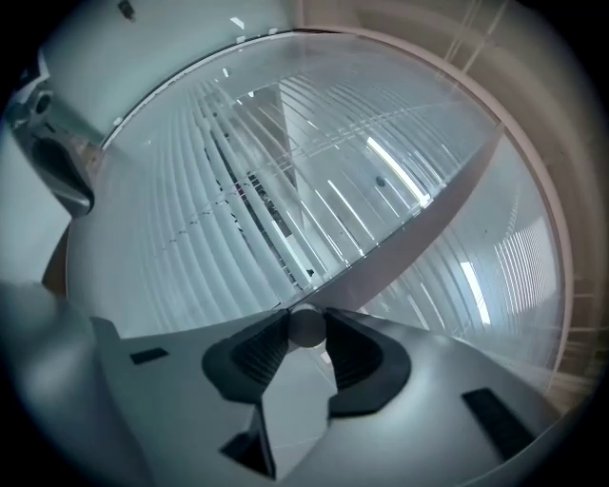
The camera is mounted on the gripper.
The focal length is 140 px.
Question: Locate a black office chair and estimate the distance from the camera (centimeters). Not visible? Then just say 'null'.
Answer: null

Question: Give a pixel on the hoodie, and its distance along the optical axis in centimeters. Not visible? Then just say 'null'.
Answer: null

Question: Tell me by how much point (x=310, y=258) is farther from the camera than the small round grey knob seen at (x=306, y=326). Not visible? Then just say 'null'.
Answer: About 5.1 cm.

